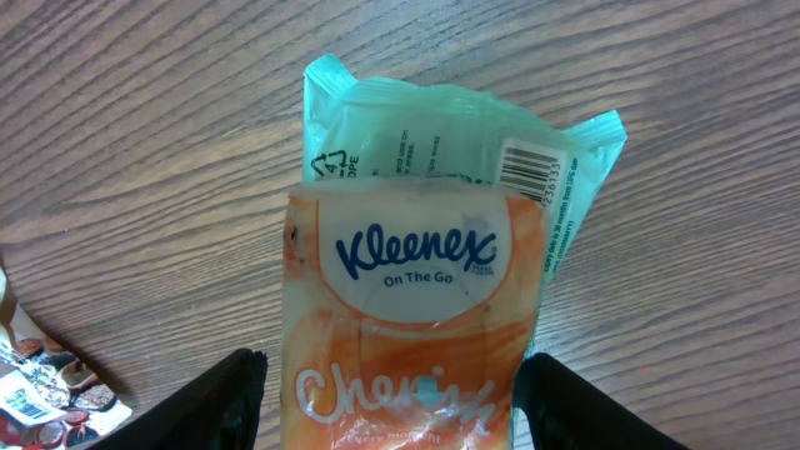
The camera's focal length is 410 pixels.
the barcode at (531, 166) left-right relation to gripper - right
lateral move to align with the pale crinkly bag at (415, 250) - 0.4 cm to the right
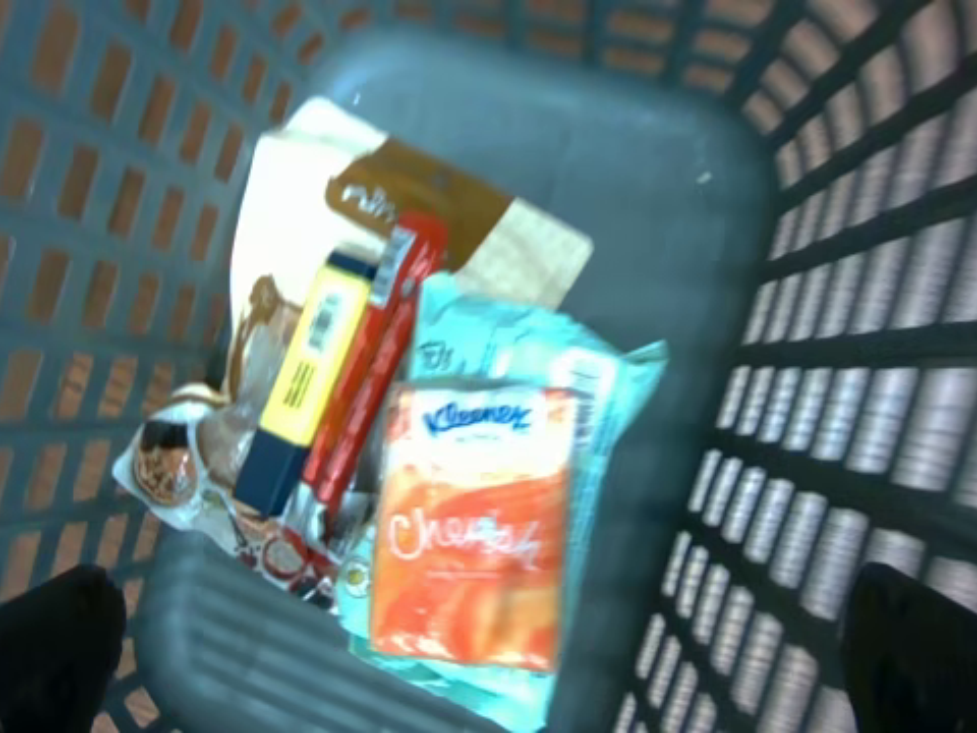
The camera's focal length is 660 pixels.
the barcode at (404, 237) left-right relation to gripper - left
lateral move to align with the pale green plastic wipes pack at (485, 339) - 0.7 cm to the right
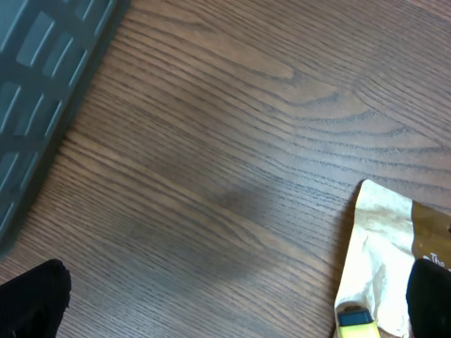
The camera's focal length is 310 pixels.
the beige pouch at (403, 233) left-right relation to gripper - right
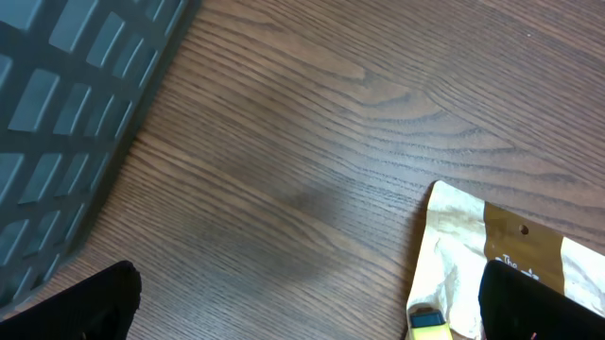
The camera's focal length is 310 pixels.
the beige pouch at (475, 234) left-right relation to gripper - right
